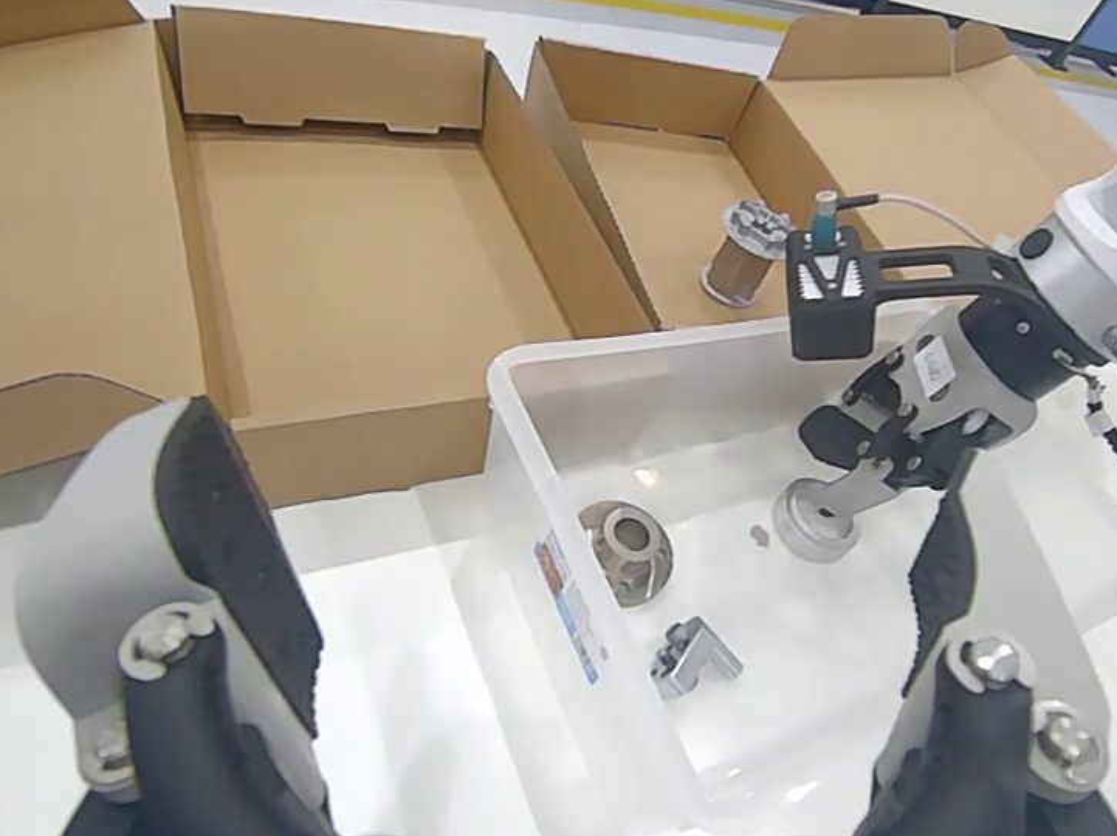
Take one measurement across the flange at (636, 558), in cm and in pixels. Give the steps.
Actual size ≈ 5.3 cm
Endpoints: (610, 500), (655, 597)
Size in pixels = √((655 − 610)² + (597 − 500)²) = 107 px
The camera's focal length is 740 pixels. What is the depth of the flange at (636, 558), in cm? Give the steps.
Depth = focal length × actual size ÷ size in pixels = 740 × 5.3 ÷ 107 = 36.7 cm
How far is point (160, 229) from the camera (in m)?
0.349
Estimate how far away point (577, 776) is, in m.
0.315
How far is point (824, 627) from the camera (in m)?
0.395
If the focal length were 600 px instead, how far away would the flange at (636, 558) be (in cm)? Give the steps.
Depth = focal length × actual size ÷ size in pixels = 600 × 5.3 ÷ 107 = 29.7 cm
